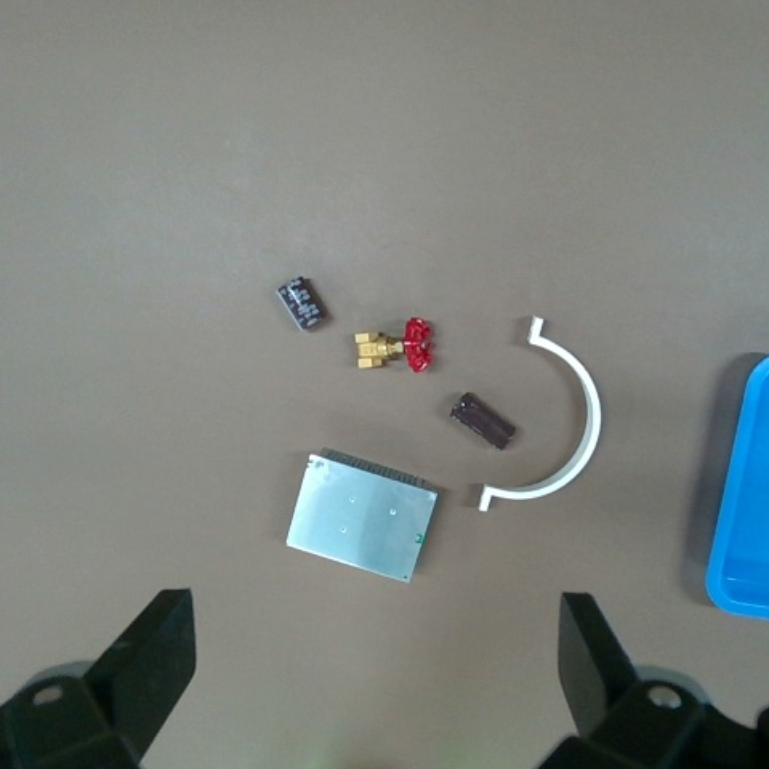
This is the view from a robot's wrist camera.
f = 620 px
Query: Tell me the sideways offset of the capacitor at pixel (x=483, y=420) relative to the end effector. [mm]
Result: right 75mm
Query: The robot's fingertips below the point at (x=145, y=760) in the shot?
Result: no
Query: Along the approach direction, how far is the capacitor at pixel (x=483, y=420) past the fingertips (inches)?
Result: approximately 17in
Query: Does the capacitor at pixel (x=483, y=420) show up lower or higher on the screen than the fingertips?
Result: higher
